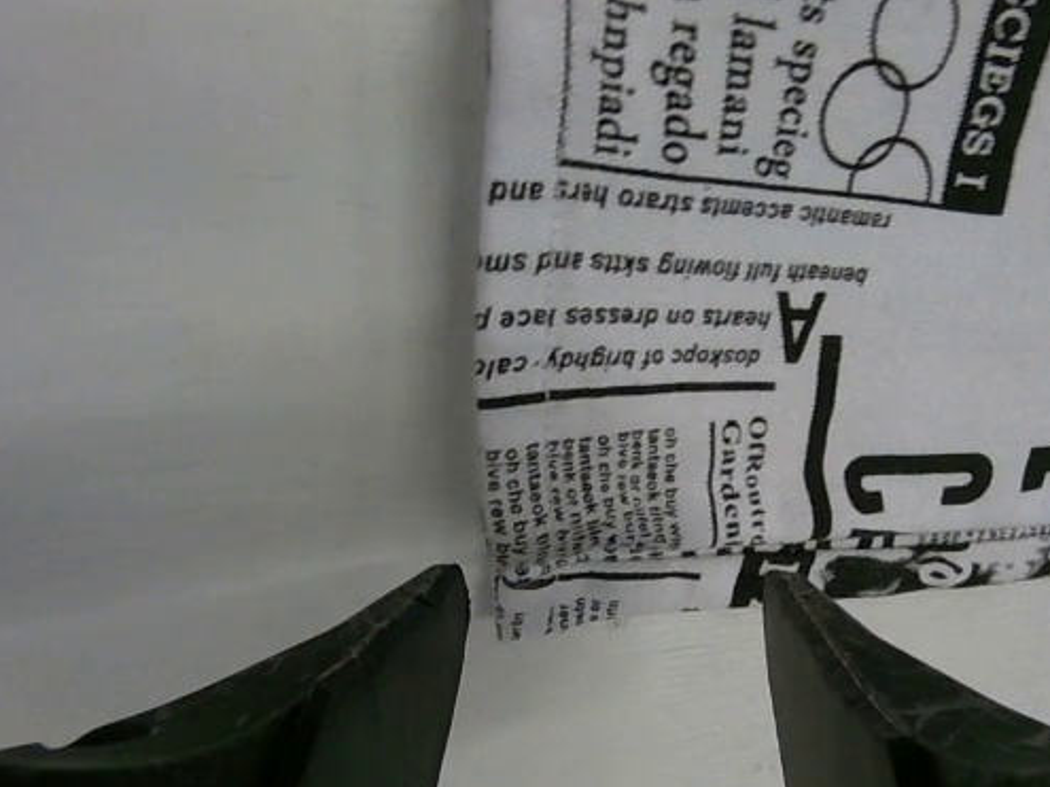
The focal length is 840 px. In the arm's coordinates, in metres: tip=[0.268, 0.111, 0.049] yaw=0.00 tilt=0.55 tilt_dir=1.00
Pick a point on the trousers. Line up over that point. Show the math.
Trousers: at (934, 300)
Where the gripper would land: (574, 522)
Offset right in the image ≈ 0.080 m
Offset up in the image ≈ 0.041 m
Image right, in the arm's axes = (cos(yaw), sin(yaw)) = (cos(0.00), sin(0.00)) = (1.000, 0.000)
Image up, in the arm's axes = (-sin(yaw), cos(yaw)) = (0.000, 1.000)
Move = offset right × image right + offset up × image up = 0.080 × (1.000, 0.000) + 0.041 × (0.000, 1.000) = (0.080, 0.041) m
New position = tip + move = (0.268, 0.111) + (0.080, 0.041) = (0.348, 0.152) m
Distance to move = √(0.080² + 0.041²) = 0.090 m
Lined up to begin with (within 0.02 m)? 0.090 ≥ 0.02, so no
